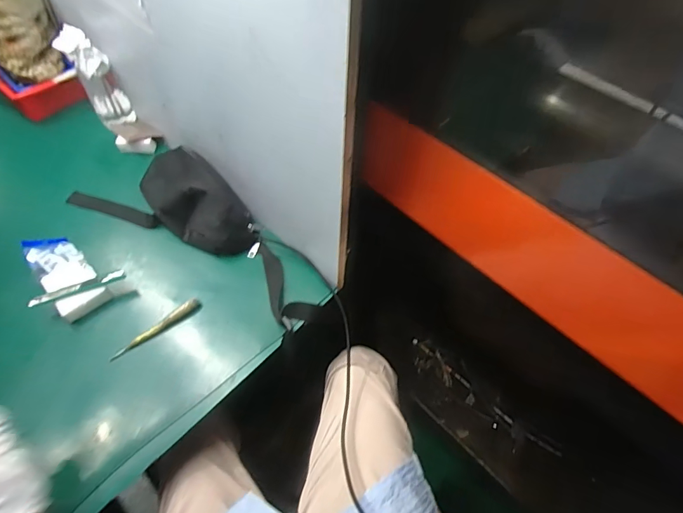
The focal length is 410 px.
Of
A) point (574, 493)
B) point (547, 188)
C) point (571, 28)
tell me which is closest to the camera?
point (547, 188)

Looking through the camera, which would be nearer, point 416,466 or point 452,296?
point 416,466

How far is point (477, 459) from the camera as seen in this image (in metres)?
1.093

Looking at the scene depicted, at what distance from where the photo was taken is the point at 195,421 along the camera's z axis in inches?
23.00

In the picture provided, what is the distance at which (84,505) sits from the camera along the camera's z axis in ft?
1.686

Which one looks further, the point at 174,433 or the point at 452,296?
the point at 452,296

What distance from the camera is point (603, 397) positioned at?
1056 millimetres

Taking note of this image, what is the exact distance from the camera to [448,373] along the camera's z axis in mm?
1210

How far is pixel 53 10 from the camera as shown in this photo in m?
0.930

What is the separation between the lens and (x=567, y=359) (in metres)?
1.098

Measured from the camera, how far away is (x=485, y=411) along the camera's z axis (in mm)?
1168

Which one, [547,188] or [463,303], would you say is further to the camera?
[463,303]

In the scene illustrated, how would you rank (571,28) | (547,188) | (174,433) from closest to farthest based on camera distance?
(174,433) < (547,188) < (571,28)

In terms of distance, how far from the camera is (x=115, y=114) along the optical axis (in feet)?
3.079

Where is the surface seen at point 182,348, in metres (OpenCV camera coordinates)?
(-0.255, 0.148, 0.649)

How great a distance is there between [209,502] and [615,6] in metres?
1.546

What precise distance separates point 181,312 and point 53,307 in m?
0.194

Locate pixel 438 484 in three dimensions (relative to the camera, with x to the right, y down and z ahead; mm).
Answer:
(270, 637, 1132)

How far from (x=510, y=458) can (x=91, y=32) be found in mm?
1452

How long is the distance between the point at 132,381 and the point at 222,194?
1.100 feet

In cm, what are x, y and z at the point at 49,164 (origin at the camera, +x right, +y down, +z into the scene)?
(-78.8, -24.9, 109.4)

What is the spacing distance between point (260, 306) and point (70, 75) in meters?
0.760

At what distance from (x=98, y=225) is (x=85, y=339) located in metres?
0.239
